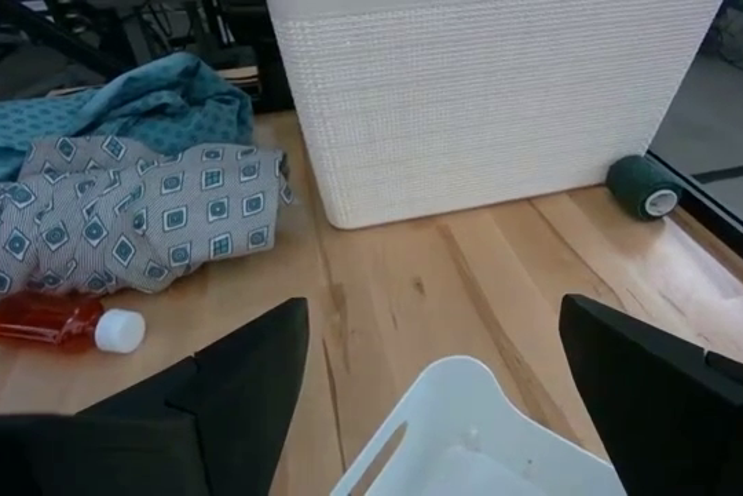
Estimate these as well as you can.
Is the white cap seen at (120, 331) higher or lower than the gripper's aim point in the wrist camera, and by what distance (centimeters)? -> Down by 11.0 cm.
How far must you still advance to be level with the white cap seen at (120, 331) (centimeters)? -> 17.9 cm.
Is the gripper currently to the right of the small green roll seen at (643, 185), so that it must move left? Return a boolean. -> False
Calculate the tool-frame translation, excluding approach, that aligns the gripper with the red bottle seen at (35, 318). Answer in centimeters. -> Left by 28.2 cm, down by 10.7 cm.
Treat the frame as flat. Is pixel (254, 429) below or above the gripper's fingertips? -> Below.
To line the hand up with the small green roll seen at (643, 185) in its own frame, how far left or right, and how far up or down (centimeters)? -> Right by 20.8 cm, down by 3.4 cm.
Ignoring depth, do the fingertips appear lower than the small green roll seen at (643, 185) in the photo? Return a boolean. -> True.
